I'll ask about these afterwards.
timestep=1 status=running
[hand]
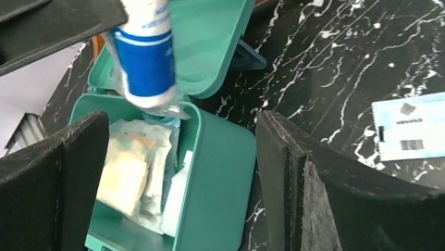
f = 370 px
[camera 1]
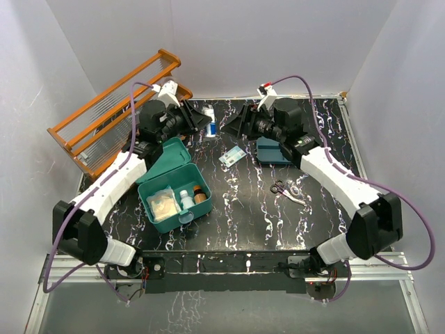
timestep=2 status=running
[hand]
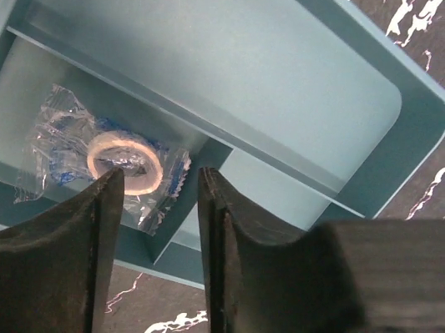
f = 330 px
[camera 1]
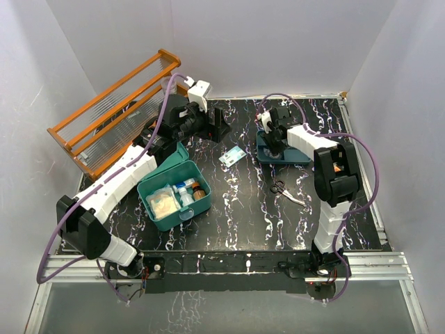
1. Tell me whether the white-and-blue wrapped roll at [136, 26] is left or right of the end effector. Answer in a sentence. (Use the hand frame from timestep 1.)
To center on the white-and-blue wrapped roll at [136, 26], the arm must translate left.
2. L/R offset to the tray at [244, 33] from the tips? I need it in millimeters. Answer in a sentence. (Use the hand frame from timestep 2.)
Taken left-right from the claw, the tray at [244, 33] is located 41 mm to the right.
